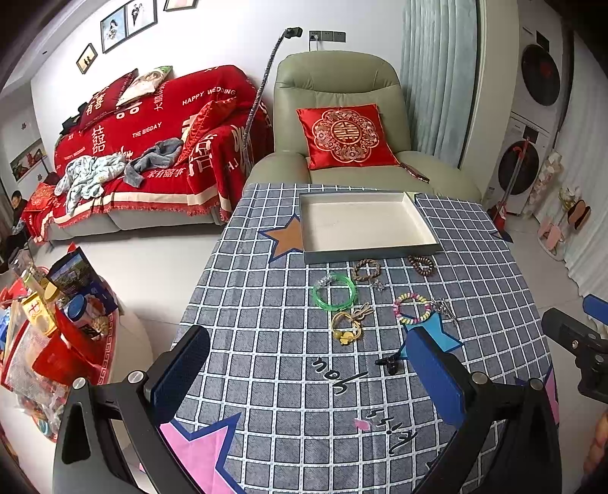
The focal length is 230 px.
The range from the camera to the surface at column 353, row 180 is 86.9 centimetres.
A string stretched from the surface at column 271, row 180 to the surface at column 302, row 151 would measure 45.9 centimetres.
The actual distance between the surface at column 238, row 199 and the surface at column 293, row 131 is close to 46.7 centimetres.
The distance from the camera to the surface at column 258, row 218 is 56.7 centimetres.
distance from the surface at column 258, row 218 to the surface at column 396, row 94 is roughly 114.9 centimetres
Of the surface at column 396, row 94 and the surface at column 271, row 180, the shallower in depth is the surface at column 271, row 180.
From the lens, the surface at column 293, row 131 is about 109.2 centimetres away.
